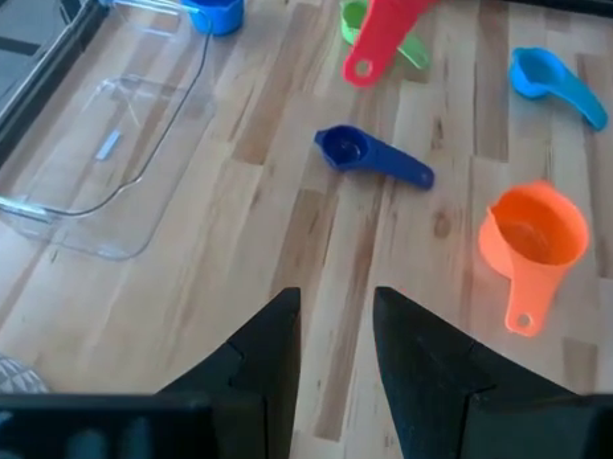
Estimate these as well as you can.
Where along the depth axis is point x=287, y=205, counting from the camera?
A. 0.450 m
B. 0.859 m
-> A. 0.450 m
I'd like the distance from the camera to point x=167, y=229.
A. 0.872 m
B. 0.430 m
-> B. 0.430 m
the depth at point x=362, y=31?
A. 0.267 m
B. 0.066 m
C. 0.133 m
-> A. 0.267 m
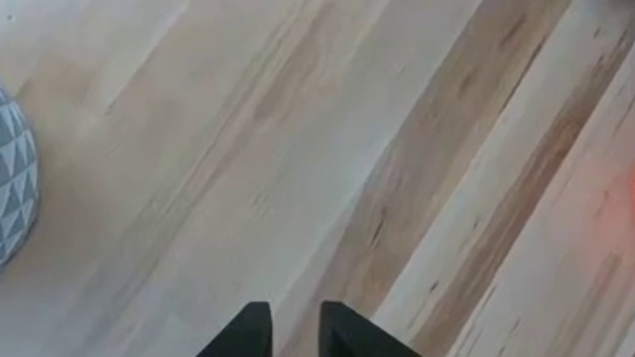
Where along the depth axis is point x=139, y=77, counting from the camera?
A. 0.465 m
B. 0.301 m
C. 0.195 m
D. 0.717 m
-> B. 0.301 m
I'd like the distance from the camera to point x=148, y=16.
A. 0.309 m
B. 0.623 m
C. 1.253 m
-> A. 0.309 m
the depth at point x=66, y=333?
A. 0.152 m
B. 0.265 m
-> B. 0.265 m
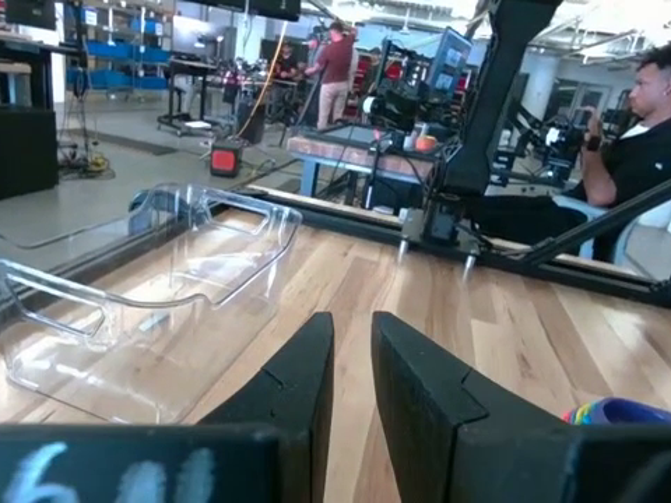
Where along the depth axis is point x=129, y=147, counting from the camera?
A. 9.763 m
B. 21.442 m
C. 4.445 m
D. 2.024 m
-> C. 4.445 m
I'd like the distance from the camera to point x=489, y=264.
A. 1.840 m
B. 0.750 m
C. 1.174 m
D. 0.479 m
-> B. 0.750 m
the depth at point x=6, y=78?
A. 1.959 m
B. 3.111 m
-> B. 3.111 m
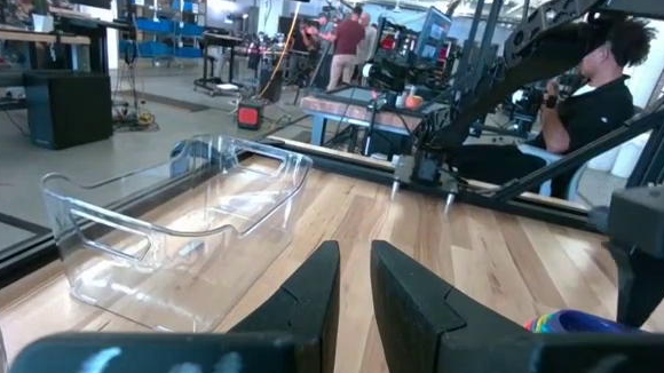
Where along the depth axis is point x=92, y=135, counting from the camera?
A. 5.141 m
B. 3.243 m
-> B. 3.243 m
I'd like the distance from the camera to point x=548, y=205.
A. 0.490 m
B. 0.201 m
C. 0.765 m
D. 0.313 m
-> C. 0.765 m
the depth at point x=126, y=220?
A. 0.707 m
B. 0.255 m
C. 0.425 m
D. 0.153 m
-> B. 0.255 m
